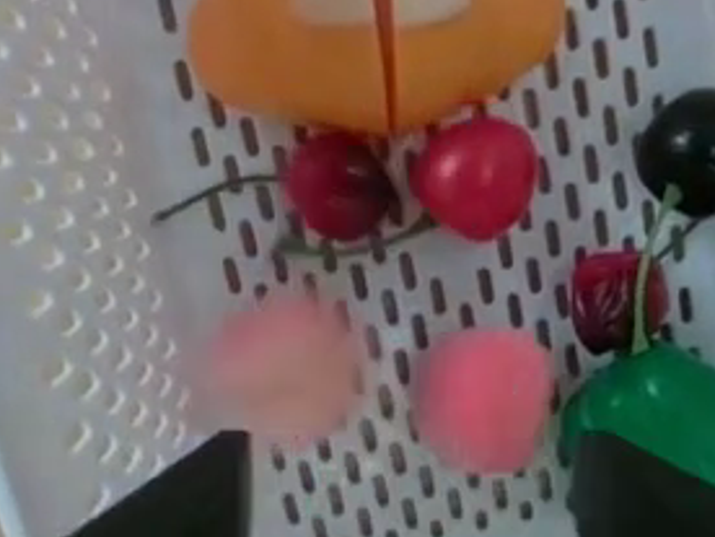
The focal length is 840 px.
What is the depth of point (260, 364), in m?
0.189
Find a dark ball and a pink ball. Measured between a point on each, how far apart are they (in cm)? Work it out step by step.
Dark ball: at (703, 146), depth ≈ 16.6 cm
Pink ball: at (483, 395), depth ≈ 17.0 cm
Offset in the image plane ≈ 6.6 cm
Depth offset = 17.0 − 16.6 = 0.4 cm
Straight-line distance = √(offset in the image plane² + depth offset²) = √(6.6² + 0.4²) = 6.6 cm
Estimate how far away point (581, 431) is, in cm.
17.2
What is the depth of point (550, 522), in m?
0.201
